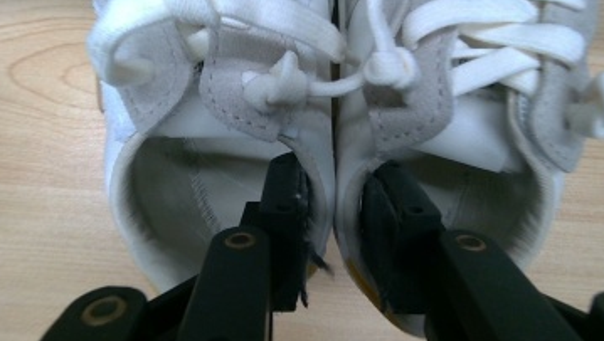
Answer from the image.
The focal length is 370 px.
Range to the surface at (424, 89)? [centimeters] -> 7 cm.
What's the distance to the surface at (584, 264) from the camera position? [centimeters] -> 16 cm.
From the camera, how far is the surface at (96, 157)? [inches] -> 6 in.
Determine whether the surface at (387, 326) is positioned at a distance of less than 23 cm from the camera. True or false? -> True.
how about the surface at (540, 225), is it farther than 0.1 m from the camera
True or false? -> False.
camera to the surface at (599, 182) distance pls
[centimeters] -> 15 cm.
